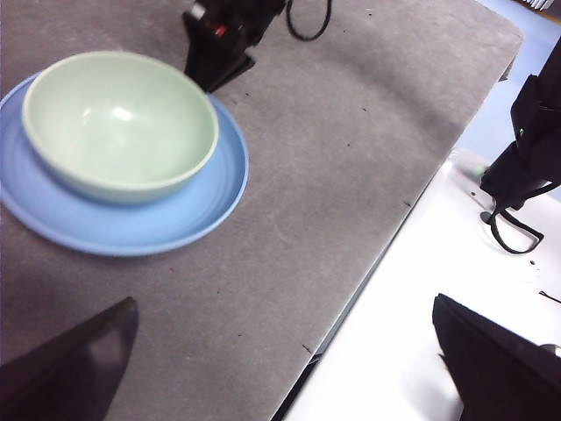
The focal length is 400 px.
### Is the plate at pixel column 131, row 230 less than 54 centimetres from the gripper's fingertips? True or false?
true

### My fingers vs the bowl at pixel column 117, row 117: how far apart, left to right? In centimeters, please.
15.7 centimetres left or so.

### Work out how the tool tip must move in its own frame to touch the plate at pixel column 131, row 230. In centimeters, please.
Move the gripper 13.7 centimetres left, 6.8 centimetres down and 21.8 centimetres forward.

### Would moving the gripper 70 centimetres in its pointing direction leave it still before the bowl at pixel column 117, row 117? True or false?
false

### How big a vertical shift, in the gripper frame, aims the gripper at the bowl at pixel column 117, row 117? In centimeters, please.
I'd say 2.2 centimetres up.

